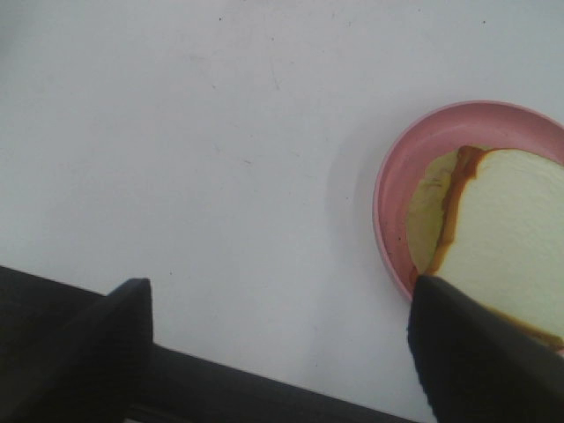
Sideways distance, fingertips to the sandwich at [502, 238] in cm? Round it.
17 centimetres right.
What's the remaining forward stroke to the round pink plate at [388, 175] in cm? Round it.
25 centimetres.
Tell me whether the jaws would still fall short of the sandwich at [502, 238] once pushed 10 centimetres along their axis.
Yep.
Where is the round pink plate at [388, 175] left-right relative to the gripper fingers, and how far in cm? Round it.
10 centimetres right.
